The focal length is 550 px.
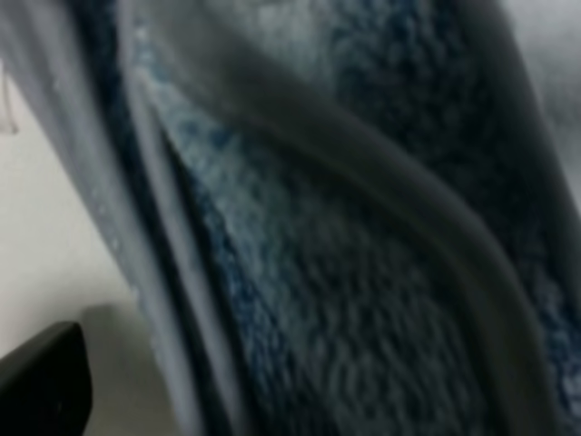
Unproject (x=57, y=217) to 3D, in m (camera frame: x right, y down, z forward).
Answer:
(-0.055, 0.001, 0.131)

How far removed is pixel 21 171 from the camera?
0.419 ft

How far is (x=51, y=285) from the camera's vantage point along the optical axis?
0.437 ft

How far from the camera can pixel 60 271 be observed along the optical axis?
5.25 inches

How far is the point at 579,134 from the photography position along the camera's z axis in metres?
0.165

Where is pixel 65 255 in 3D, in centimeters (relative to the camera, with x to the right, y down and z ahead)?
(-5.3, 1.0, 13.3)

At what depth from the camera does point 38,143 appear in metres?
0.128

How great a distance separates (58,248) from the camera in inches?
5.22

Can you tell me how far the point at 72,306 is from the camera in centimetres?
13.5

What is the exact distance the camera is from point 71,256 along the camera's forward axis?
13.3cm

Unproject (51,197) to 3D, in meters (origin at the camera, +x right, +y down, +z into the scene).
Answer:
(-0.056, -0.004, 0.130)

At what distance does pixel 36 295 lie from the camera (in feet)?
0.436
